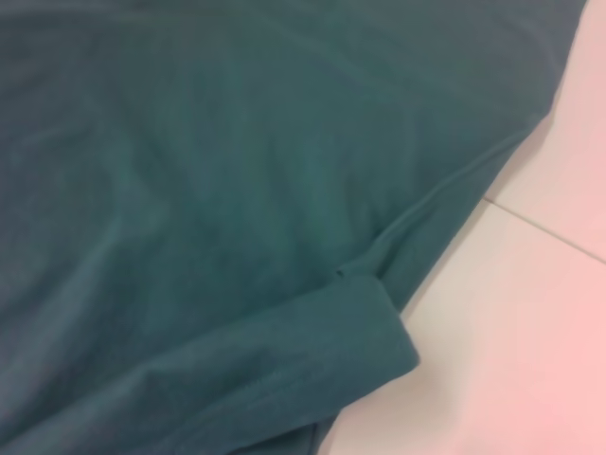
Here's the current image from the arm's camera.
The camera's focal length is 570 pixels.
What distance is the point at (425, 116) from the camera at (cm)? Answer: 35.2 centimetres
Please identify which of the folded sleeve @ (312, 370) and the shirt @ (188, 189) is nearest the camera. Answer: the folded sleeve
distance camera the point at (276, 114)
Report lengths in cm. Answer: 32.2 centimetres
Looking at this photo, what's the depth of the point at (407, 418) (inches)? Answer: 9.8 inches
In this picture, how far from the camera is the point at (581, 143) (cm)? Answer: 37.7 centimetres
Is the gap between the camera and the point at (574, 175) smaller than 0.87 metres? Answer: yes
